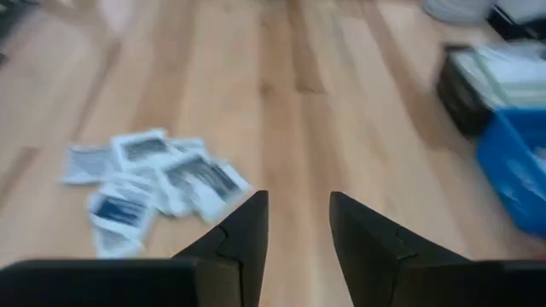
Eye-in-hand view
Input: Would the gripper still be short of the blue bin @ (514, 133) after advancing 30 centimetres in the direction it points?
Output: no
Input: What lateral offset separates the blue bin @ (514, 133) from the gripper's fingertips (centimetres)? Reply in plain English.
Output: The TCP must translate sideways to align with the blue bin @ (514, 133), by 19.8 centimetres to the right.
